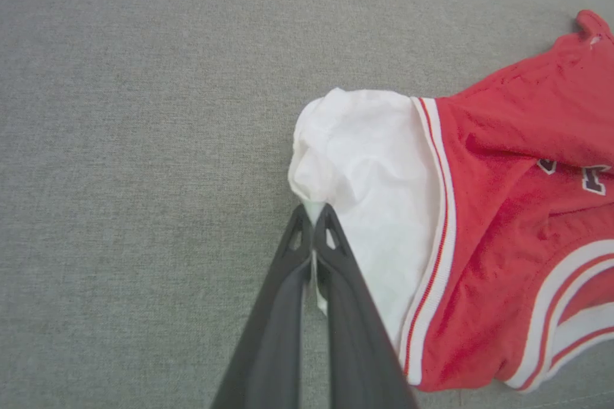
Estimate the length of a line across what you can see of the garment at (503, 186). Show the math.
Physical span: about 18.0 cm
Edge pixels: (471, 87), (561, 366)
Span in the image = sqrt((561 - 471)^2 + (366 - 87)^2) = 293 px
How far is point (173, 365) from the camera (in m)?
0.13
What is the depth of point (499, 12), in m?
0.27
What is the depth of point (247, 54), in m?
0.20
